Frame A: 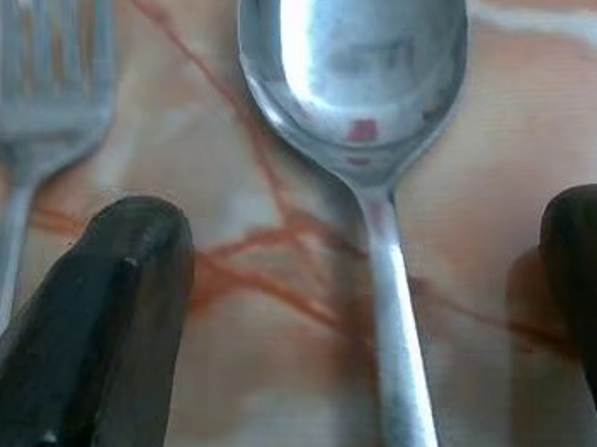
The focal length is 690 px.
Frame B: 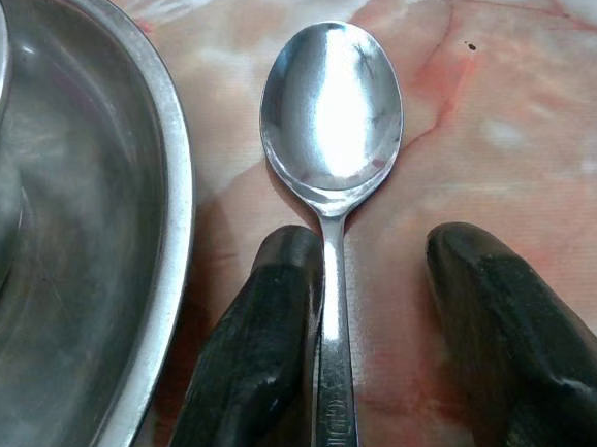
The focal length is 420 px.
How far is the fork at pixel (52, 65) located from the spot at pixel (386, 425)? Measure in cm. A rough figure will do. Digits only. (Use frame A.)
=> 9
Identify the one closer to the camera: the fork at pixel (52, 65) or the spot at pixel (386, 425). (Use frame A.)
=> spot at pixel (386, 425)
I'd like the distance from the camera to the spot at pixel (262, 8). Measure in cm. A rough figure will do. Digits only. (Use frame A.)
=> 11
